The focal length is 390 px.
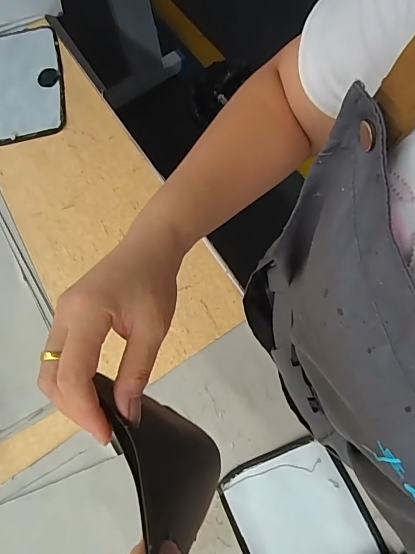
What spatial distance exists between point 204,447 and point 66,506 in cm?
24.4

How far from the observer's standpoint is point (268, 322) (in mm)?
501

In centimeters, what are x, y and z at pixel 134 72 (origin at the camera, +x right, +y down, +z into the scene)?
(-25.8, -71.4, 134.5)

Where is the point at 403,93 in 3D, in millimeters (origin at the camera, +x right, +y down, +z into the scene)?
(88, -83, 179)

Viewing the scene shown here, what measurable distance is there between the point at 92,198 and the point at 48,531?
45.8 cm

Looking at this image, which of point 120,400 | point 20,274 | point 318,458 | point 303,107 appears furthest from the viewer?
point 20,274

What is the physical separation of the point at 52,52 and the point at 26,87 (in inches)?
3.10

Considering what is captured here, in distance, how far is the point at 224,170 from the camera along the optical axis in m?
0.29

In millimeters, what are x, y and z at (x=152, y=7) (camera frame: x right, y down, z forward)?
(-181, -882, 1262)

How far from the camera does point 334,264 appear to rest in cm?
21.7

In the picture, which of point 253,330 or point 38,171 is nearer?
point 253,330

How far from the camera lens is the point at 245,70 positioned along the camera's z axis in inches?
48.08

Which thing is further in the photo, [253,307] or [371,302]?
[253,307]

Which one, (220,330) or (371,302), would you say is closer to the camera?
(371,302)

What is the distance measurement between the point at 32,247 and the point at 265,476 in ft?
1.49

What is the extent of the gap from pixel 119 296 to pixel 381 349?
0.14 metres

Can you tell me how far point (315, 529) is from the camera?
470 mm

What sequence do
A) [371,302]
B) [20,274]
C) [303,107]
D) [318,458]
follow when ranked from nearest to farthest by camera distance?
[371,302] → [303,107] → [318,458] → [20,274]

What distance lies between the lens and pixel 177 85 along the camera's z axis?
1.48 m

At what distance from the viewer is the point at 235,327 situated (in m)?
0.54

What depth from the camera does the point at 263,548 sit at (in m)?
0.47

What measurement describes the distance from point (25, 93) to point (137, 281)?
0.59 m

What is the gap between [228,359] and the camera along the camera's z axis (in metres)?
0.53
